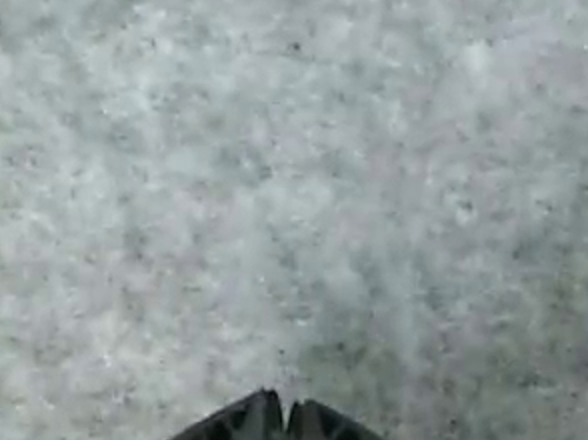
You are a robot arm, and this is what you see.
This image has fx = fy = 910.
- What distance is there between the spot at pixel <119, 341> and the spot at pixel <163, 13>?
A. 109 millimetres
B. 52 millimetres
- B. 52 millimetres
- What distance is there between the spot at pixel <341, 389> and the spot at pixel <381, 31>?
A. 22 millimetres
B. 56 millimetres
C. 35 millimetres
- B. 56 millimetres
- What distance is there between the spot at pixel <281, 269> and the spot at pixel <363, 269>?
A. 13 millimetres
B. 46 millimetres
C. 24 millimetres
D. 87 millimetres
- A. 13 millimetres
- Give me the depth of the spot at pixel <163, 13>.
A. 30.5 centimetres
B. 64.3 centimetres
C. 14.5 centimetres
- C. 14.5 centimetres
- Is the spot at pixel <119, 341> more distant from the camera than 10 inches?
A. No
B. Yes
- A. No
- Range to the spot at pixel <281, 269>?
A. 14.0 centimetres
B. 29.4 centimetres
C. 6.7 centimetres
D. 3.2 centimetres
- A. 14.0 centimetres
